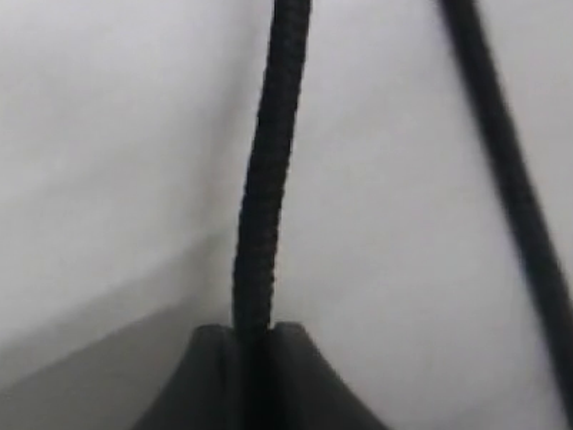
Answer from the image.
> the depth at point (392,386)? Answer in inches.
I'd estimate 6.2 inches.
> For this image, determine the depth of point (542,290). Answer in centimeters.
Point (542,290) sits about 16.2 centimeters away.
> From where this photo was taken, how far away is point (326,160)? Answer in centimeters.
The camera is 14.8 centimeters from point (326,160).
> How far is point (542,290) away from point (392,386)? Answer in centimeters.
That's roughly 4.0 centimeters.
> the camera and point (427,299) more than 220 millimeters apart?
nope
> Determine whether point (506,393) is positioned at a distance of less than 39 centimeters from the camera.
yep
